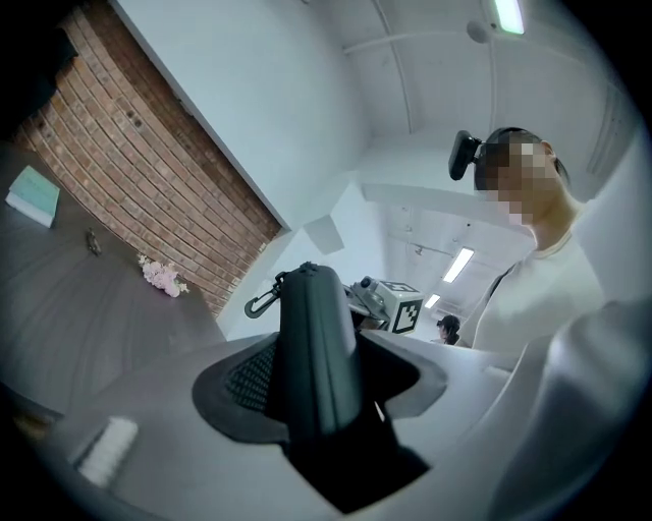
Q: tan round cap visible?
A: No
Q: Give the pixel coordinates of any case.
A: column 314, row 305
